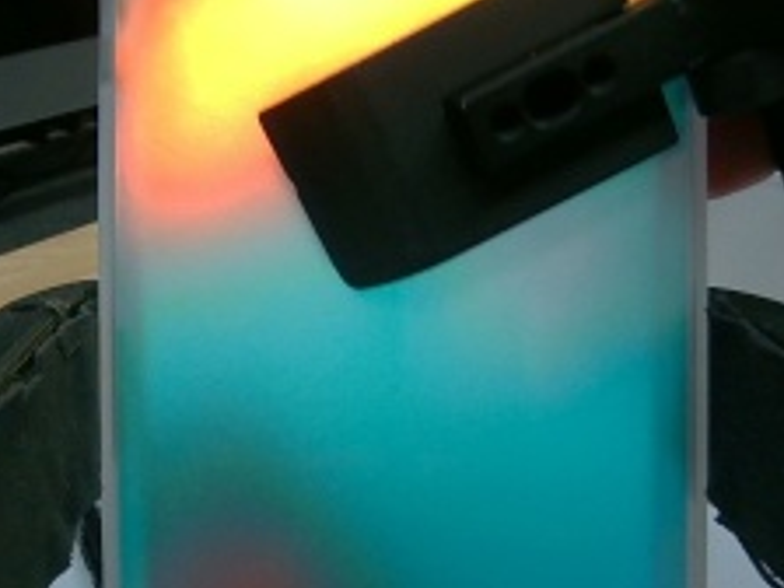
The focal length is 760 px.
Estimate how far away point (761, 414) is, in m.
0.082
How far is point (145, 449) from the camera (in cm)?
8.3
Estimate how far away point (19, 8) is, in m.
1.652
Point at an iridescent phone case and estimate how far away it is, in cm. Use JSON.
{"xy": [404, 509], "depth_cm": 8.1}
